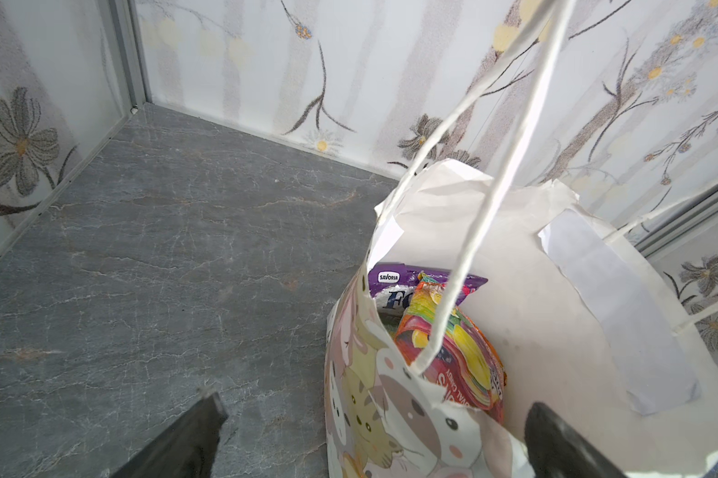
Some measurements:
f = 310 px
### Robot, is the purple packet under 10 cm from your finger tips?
No.

